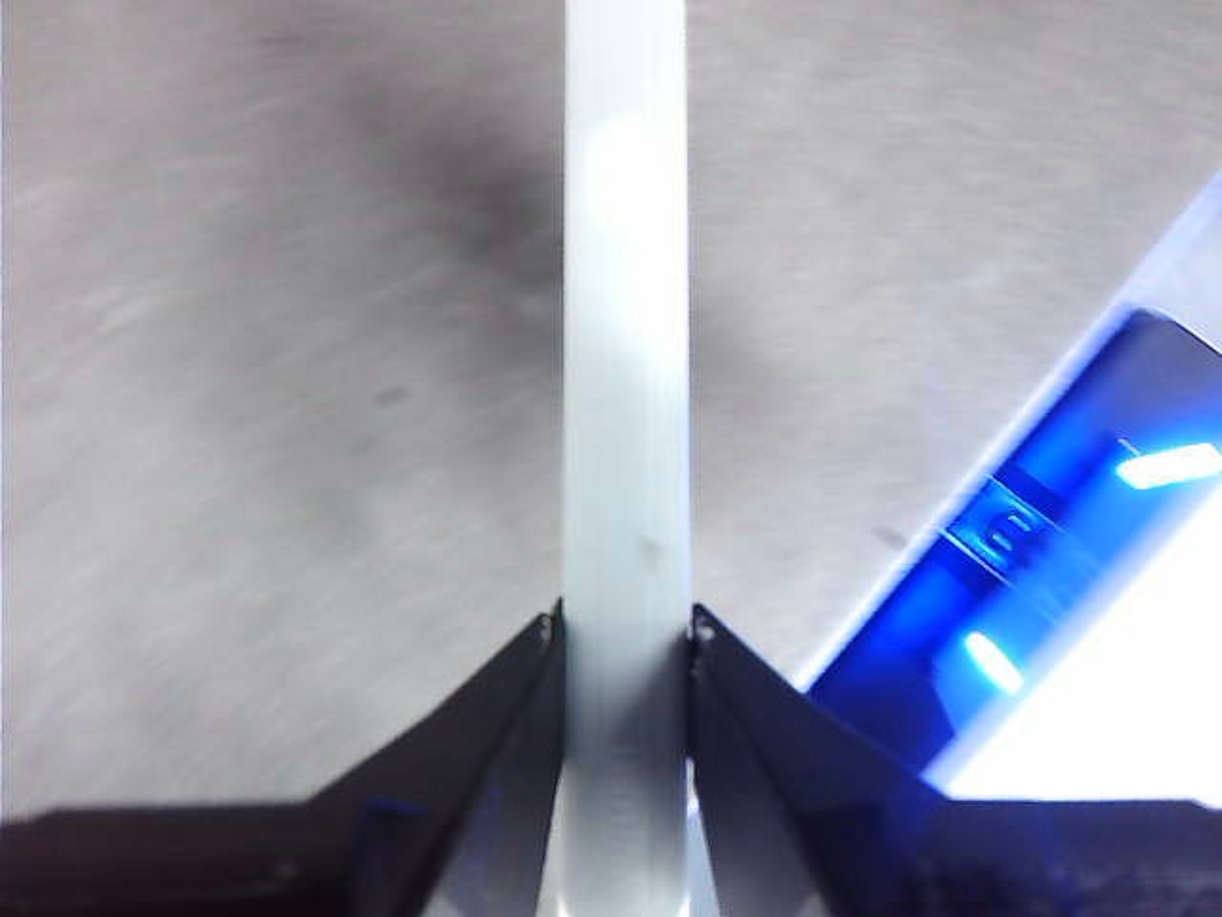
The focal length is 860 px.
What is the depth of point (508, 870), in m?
0.10
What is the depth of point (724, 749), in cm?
10.3
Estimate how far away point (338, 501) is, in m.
0.27
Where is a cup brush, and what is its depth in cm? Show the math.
Location: (627, 383)
Endpoints: (564, 457), (690, 459)
Size in pixels = sqrt((690 - 564)**2 + (459 - 457)**2) = 126 px
True size ~ 1.7 cm
Distance = focal length * true size / size in pixels = 860 * 1.7 / 126 = 11.6 cm
